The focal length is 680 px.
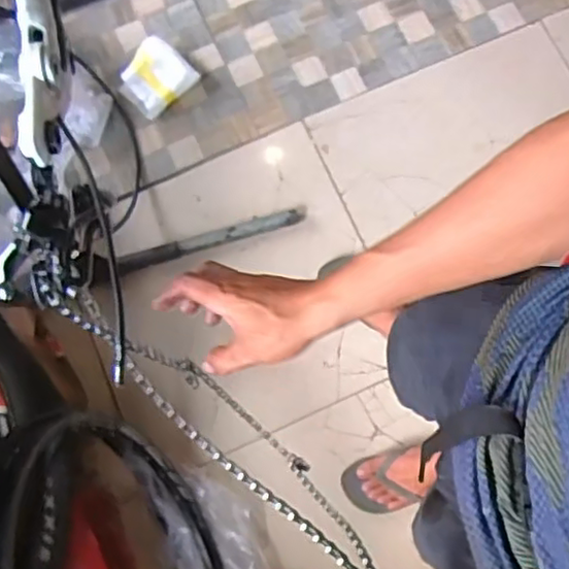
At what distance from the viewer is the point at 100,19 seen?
5.217 feet

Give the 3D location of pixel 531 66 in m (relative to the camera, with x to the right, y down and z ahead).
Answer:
(0.552, -0.488, 1.500)

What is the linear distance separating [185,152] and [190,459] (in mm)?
668

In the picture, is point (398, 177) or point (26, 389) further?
point (398, 177)

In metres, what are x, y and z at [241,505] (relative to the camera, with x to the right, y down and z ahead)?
(-0.082, 0.425, 1.302)

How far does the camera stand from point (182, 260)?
1467mm

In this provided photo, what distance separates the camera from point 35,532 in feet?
3.59

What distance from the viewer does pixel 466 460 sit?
52.0 centimetres

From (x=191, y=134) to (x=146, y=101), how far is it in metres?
0.12

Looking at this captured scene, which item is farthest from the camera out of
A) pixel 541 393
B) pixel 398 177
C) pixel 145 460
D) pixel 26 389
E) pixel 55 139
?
pixel 398 177

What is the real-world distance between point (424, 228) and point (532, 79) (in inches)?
46.63

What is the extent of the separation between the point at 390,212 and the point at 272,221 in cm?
25.5

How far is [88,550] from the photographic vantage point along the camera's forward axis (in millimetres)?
1162

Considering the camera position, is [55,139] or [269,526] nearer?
[55,139]

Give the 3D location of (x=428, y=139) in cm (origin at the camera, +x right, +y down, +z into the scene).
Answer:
(31.6, -31.8, 148.0)

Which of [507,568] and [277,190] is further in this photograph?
[277,190]

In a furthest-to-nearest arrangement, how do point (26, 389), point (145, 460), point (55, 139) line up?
point (145, 460)
point (26, 389)
point (55, 139)

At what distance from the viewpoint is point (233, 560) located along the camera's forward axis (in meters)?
1.27

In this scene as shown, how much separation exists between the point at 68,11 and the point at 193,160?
0.44 m

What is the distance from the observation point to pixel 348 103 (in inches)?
59.71

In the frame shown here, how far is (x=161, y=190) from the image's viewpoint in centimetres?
150.1

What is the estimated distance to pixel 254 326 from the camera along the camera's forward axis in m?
0.53
